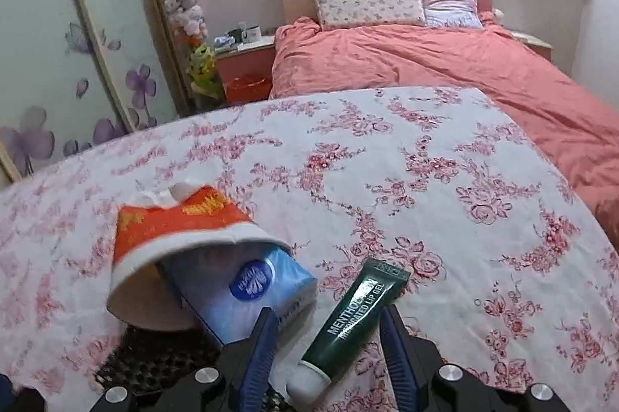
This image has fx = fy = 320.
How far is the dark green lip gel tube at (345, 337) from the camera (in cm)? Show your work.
Actual size ≈ 1.9 cm
Edge pixels: (324, 323), (362, 348)
Size in pixels = sqrt((362 - 324)^2 + (348 - 323)^2) = 45 px
Distance from the camera = focal length * actual size / size in pixels = 320 * 1.9 / 45 = 13.5 cm
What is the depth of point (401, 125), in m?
0.254
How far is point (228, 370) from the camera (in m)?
0.081
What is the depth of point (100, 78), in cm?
109.2
